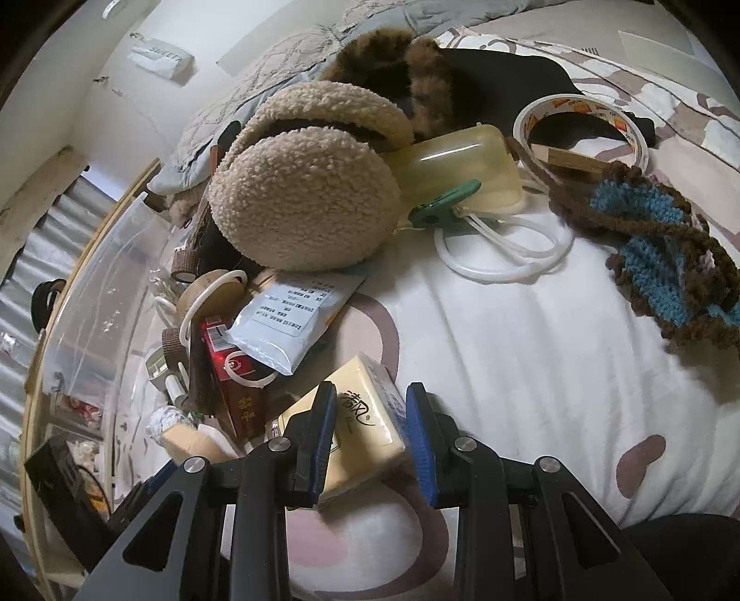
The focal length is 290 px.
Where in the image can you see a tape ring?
(583, 125)

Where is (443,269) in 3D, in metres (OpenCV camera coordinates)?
(0.039, -0.027, 0.152)

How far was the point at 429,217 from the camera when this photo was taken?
16.4cm

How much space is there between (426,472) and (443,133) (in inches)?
8.39

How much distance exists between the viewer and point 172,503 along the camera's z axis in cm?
5.0

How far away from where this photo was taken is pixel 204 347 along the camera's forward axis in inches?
7.32

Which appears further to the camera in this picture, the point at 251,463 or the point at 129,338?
the point at 129,338

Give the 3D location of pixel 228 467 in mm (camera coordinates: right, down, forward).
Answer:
(-45, 46, 72)

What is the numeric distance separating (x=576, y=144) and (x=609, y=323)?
0.133m

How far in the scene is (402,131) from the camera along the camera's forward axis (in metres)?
0.164

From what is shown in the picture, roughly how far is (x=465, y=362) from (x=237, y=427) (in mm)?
165

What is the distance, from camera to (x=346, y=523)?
0.121m

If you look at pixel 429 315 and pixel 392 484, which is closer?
pixel 392 484

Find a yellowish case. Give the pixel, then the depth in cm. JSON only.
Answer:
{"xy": [463, 171], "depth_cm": 14.1}

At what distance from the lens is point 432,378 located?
12.9 cm

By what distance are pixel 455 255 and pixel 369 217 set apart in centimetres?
5.6

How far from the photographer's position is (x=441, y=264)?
153 millimetres

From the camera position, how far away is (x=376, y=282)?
6.97 inches

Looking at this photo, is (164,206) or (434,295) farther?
(164,206)
